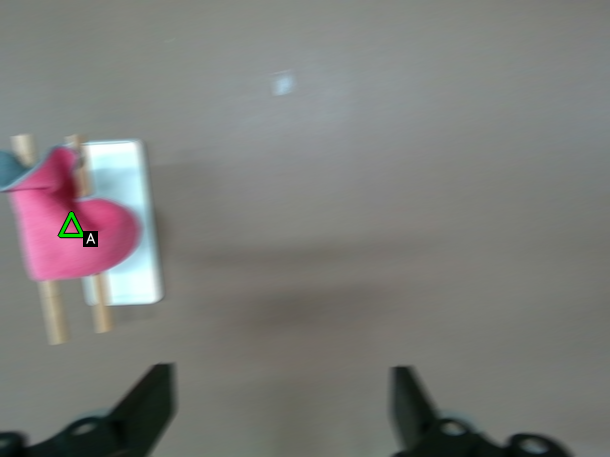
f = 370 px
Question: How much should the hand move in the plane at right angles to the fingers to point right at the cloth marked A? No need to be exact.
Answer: Left by 0.25 metres, then up by 0.05 metres.

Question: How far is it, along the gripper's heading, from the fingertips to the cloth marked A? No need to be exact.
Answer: About 0.24 metres.

